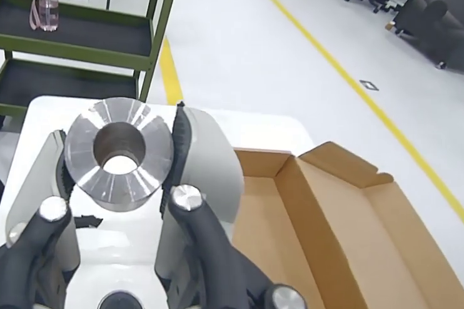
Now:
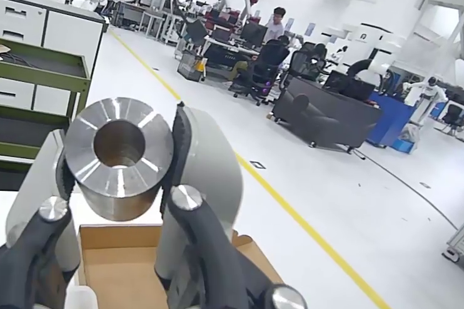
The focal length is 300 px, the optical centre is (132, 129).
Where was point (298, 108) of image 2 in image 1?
[431, 17]
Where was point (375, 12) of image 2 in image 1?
out of view
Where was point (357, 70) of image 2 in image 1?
out of view
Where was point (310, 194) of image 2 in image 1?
[430, 126]
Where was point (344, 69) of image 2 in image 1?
out of view
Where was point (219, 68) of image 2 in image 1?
out of view
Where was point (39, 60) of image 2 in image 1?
out of view
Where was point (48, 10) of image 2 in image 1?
out of view
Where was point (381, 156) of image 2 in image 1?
out of view
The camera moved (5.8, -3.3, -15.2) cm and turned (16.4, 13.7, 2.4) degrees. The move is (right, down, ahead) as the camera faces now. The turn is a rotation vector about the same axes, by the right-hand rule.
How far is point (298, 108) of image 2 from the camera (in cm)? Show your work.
Match in image 1: (431, 17)
Lens distortion: too large to triangulate
Estimated depth ≈ 338.6 cm
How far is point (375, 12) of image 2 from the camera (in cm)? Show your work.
Match in image 1: out of view, so can't triangulate
Estimated depth ≈ 498.1 cm
